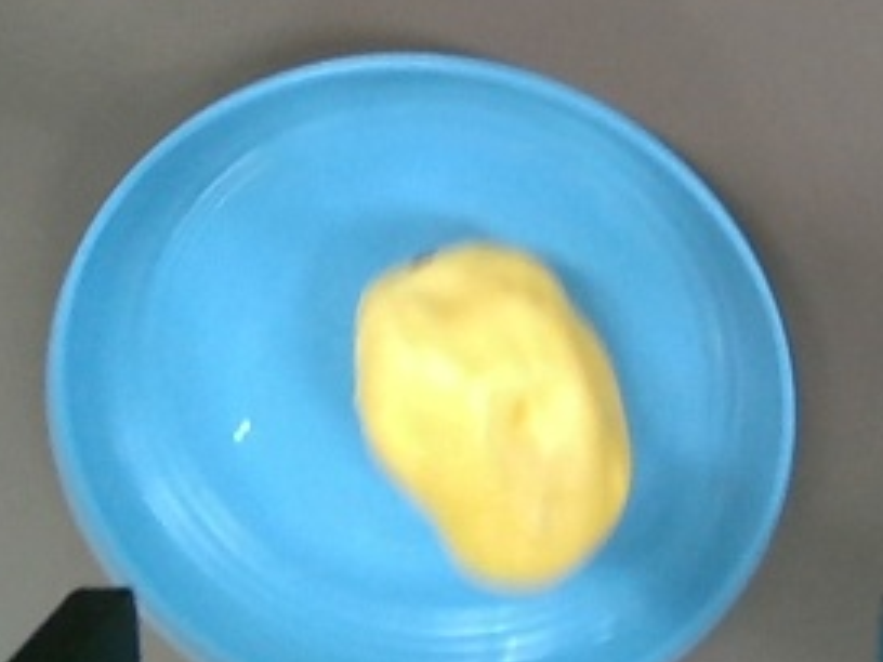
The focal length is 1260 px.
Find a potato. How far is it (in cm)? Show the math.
Position in the image: (495, 407)
Edge pixels: (394, 270), (598, 547)
Span in the image = sqrt((598 - 394)^2 + (547 - 270)^2) = 344 px
True span ≈ 8.7 cm
Distance from the camera = focal length * true span / span in the image = 1260 * 8.7 / 344 = 31.9 cm
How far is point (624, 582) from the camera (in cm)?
35.7
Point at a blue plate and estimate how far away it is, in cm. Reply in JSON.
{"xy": [173, 358], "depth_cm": 34.5}
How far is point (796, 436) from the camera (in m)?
0.357
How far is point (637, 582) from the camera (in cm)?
35.6
